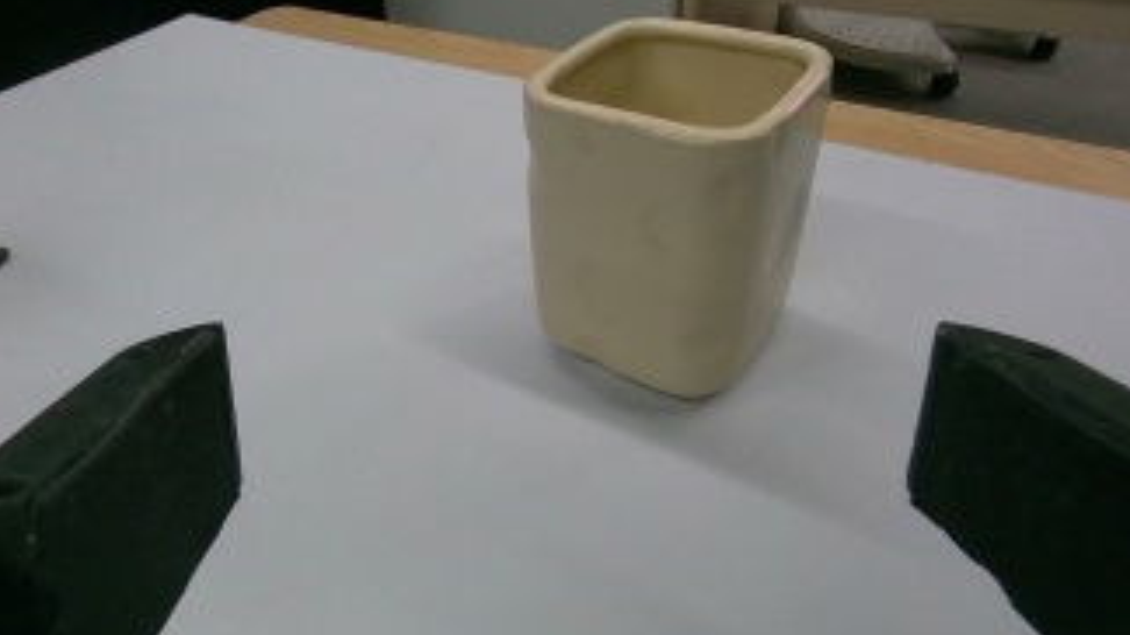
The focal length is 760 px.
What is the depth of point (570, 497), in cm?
24.4
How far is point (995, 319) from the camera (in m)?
0.292
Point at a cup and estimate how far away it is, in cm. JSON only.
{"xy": [671, 155], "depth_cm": 20.7}
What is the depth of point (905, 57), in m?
1.670
